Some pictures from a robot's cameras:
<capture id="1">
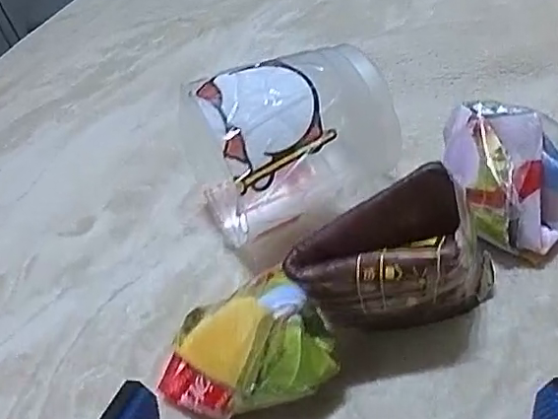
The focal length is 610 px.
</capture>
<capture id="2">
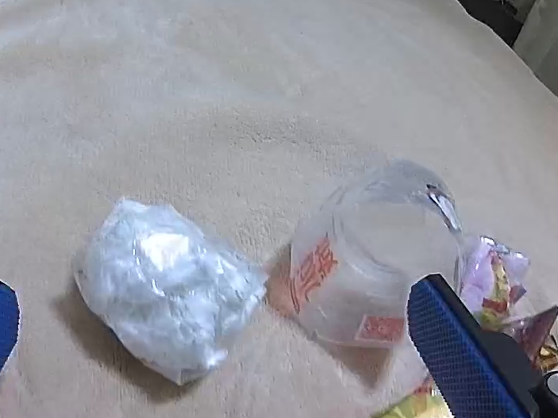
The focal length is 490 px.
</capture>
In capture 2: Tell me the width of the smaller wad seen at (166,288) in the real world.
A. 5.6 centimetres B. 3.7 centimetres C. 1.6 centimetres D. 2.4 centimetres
A
